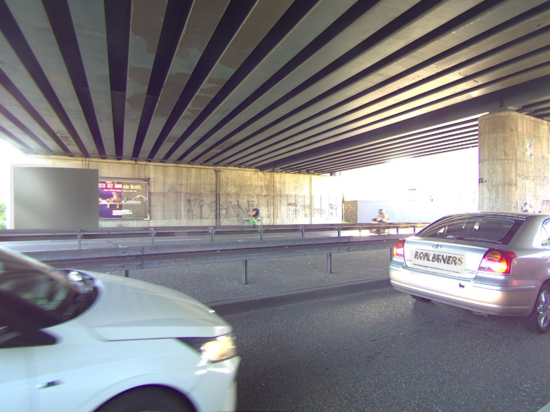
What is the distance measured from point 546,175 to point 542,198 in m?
0.92

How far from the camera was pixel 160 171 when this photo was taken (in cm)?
2483

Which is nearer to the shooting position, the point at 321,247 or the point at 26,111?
the point at 321,247

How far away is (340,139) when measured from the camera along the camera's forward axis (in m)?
22.2

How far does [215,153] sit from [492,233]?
889 inches

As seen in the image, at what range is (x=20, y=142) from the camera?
66.5 ft

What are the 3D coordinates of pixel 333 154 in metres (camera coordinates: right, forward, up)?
(4.21, 24.94, 3.62)

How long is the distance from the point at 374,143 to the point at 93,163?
1839 cm

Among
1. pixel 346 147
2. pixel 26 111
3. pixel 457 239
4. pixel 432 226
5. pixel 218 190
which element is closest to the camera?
pixel 457 239

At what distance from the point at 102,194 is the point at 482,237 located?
23279mm

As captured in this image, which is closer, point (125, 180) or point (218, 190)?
point (125, 180)

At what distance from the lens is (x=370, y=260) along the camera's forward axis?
8488mm

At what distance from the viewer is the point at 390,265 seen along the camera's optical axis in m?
4.96

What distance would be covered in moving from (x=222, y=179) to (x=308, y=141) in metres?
9.51

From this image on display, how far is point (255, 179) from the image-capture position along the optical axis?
29430 mm

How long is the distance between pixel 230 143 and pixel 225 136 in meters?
2.46

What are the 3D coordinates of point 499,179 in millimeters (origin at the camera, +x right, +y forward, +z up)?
(8035, 12605, 926)

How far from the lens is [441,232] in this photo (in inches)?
183

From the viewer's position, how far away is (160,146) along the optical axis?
819 inches

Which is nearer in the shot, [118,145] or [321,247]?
[321,247]

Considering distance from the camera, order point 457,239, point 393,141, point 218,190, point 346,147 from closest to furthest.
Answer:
point 457,239
point 393,141
point 346,147
point 218,190

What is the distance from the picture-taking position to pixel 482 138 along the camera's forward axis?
12908 millimetres

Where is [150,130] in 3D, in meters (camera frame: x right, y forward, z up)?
(-6.18, 16.45, 3.58)
